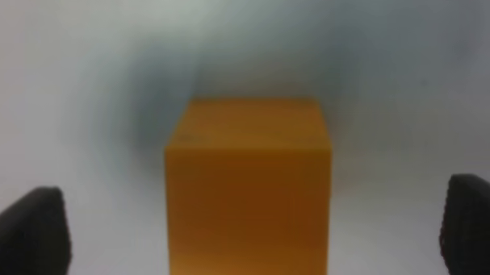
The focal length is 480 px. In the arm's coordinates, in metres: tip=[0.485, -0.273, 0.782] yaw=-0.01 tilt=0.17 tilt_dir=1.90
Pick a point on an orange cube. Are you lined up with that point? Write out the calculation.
Orange cube: at (248, 186)
Spot straight below the gripper: (248, 209)
Offset right in the picture ≈ 0.000 m
Offset up in the picture ≈ 0.007 m
Picture right, in the arm's axes = (cos(yaw), sin(yaw)) = (cos(-0.01), sin(-0.01)) = (1.000, -0.010)
Picture up, in the arm's axes = (-sin(yaw), cos(yaw)) = (0.010, 1.000)
Move = offset right × picture right + offset up × picture up = 0.000 × (1.000, -0.010) + 0.007 × (0.010, 1.000) = (0.000, 0.007) m
Goal = tip + move = (0.485, -0.273) + (0.000, 0.007) = (0.485, -0.266) m
Length of the move = √(0.000² + 0.007²) = 0.007 m
Lined up (within 0.02 m)? 0.007 < 0.02, so yes
